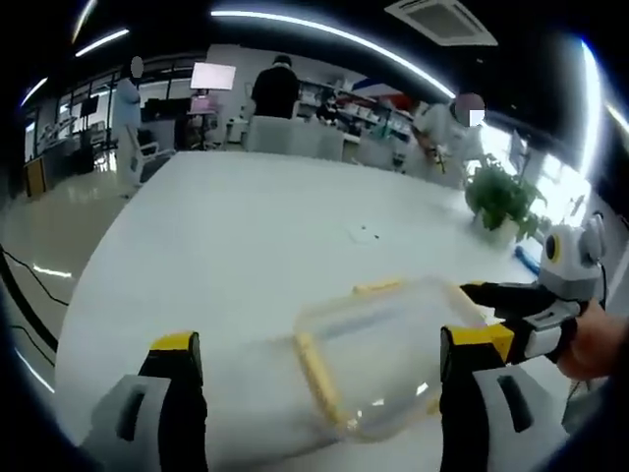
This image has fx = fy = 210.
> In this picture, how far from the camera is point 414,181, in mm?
In this image, the depth of point 414,181 is roughly 1033 millimeters.
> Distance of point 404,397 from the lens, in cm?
From the lens, point 404,397 is about 14.2 centimeters away.
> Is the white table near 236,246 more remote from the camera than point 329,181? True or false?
false
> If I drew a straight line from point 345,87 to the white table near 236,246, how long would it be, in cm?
A straight line from point 345,87 to the white table near 236,246 would be 544.4 centimeters long.
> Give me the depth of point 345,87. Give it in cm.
Point 345,87 has a depth from the camera of 421.0 centimeters.
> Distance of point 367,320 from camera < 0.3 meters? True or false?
true
